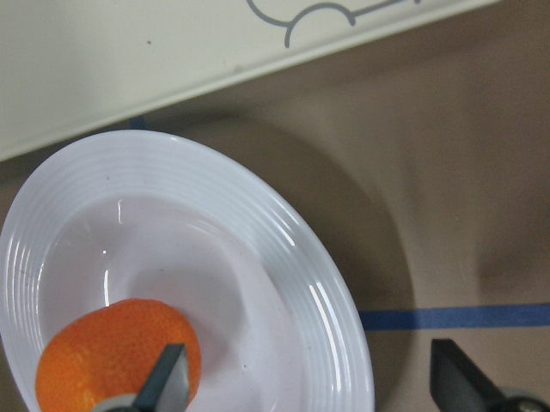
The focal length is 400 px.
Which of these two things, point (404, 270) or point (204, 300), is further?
point (204, 300)

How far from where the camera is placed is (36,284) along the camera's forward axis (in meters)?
0.233

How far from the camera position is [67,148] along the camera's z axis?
197mm

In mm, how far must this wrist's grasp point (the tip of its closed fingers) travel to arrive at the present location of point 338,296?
25

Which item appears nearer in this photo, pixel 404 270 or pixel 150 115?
pixel 404 270

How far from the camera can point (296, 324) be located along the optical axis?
181 mm

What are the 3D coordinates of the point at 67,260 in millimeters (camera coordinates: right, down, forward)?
(-120, 31, 228)

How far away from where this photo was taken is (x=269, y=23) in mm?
181

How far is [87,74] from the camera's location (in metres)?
0.223

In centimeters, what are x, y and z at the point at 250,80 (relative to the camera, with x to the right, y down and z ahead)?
(-1.2, -6.0, 19.0)

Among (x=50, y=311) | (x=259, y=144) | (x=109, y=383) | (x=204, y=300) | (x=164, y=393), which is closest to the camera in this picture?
(x=164, y=393)

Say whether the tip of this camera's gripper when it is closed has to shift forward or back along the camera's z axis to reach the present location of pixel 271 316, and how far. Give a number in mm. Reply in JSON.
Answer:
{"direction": "forward", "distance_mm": 37}

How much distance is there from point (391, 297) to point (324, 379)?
0.048m

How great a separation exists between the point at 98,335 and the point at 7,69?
178 mm

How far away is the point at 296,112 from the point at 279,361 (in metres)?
0.123

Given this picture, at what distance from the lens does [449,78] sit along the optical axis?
0.160 m

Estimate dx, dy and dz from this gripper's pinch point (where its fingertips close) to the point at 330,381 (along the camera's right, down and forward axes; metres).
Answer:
(0.012, 0.020, 0.017)

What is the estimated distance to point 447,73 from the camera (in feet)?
0.525

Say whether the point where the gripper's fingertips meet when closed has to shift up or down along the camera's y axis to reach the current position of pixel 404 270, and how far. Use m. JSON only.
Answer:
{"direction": "up", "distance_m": 0.028}

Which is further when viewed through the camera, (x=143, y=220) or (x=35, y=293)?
(x=35, y=293)

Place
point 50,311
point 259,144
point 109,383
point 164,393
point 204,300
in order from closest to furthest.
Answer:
1. point 164,393
2. point 109,383
3. point 259,144
4. point 204,300
5. point 50,311

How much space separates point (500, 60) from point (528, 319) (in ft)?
0.347

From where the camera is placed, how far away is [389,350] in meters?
0.191

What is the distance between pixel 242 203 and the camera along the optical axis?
170 mm

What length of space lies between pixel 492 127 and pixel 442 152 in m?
0.021

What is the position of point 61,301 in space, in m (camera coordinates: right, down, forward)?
(-0.129, 0.057, 0.238)
